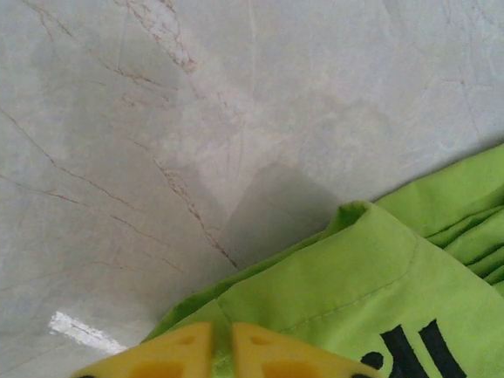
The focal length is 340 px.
**Question:** Based on this wrist cam shot, is the lime green shorts at x=364, y=305 left of where the TCP is now?
**Answer:** No.

**Question:** Where is the lime green shorts at x=364, y=305 vertically relative to where my hand is pointing, in the wrist camera image? A rough figure will do. Tell me briefly.
**Answer:** 10 millimeters up in the wrist view.

**Question:** i need the depth for the lime green shorts at x=364, y=305
A rough figure will do. Tell me briefly.
**Answer:** That's 91 millimeters.

